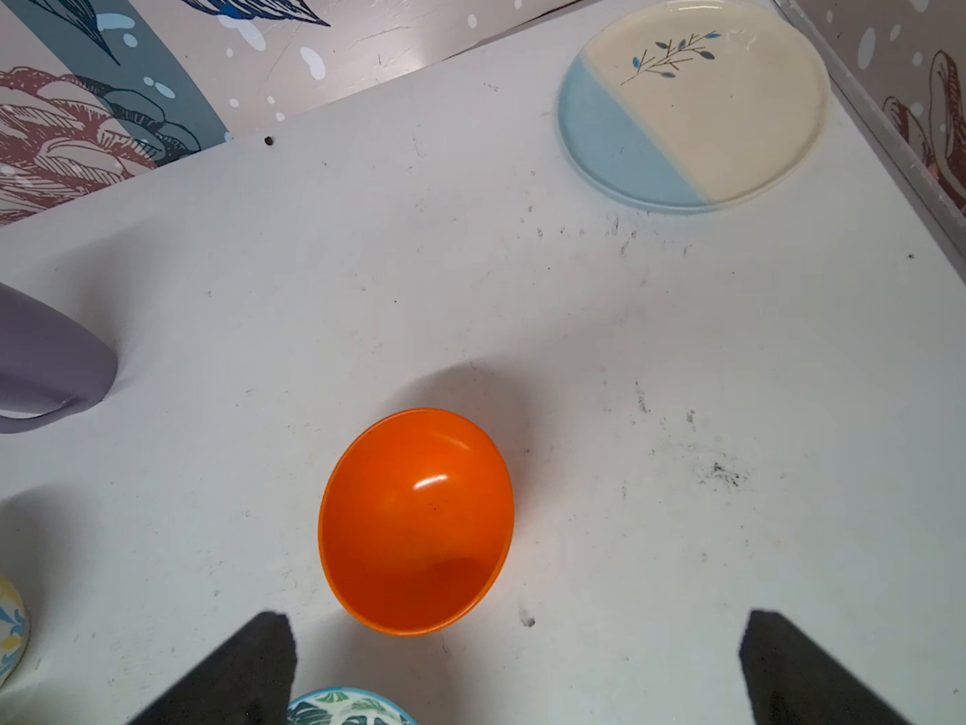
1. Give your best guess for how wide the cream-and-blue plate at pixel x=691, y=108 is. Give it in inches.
Approx. 8.4 inches.
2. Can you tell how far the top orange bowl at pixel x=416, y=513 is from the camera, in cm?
Approx. 29.9 centimeters.
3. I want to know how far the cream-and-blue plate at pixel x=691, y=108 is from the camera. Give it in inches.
Approx. 14.9 inches.
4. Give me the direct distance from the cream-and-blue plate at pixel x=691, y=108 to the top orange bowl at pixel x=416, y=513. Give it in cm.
Approx. 36.2 centimeters.
